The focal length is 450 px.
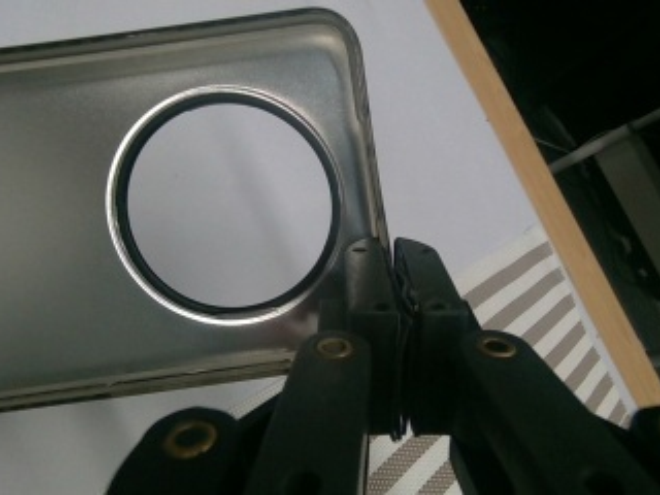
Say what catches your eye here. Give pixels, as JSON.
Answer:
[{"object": "round window", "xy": [221, 201]}]

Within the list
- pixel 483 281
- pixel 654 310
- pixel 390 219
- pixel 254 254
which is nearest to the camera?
pixel 254 254

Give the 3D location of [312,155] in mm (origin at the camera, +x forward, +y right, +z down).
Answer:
(256, -10, -52)

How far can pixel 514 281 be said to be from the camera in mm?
314

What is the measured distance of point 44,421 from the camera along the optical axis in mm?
155

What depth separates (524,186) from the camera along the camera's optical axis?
1.296ft

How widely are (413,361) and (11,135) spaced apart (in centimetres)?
8.6

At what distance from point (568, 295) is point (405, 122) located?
185 mm

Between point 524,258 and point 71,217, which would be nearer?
point 71,217

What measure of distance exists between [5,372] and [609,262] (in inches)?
78.08

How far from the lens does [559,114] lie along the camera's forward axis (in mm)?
1778

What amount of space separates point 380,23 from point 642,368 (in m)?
0.38

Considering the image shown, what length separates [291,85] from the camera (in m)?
0.10

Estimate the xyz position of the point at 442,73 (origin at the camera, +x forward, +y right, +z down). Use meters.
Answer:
(0.355, 0.090, -0.140)

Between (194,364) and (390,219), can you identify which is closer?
(194,364)

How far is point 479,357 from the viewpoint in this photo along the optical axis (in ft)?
0.21

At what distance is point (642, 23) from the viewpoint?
1245 millimetres

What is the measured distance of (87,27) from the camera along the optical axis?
0.688 feet
